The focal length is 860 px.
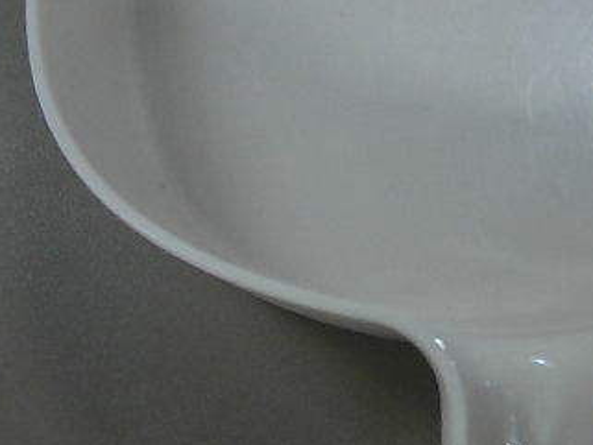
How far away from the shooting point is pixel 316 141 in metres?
0.24

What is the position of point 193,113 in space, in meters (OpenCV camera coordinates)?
(-0.028, -0.030, 0.242)

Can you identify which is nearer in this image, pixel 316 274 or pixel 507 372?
pixel 507 372

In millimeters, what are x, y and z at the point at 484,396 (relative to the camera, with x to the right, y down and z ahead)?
(35, 32, 155)

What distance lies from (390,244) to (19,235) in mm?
98

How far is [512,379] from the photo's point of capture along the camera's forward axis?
156 millimetres

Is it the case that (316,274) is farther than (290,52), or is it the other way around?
(290,52)

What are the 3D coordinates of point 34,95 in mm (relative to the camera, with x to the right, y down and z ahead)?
(-71, -35, 251)

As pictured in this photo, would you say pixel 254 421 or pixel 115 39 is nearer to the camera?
pixel 254 421

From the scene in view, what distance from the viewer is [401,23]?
24.4 cm

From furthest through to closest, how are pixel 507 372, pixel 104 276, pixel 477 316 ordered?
1. pixel 104 276
2. pixel 477 316
3. pixel 507 372

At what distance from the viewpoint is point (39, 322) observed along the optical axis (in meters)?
0.23

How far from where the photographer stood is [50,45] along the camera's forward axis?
21.9 centimetres

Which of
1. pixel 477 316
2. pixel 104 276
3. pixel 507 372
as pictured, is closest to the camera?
pixel 507 372

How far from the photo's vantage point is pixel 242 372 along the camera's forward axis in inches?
8.64

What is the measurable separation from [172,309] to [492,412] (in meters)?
0.10

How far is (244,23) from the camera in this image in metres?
0.25

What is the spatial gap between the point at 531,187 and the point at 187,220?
90 millimetres

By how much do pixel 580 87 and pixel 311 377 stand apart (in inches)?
4.25

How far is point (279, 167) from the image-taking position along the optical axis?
0.770 feet

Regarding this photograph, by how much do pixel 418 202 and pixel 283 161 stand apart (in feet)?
0.12

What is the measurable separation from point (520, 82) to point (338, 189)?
59mm

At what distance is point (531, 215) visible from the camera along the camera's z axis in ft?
0.73
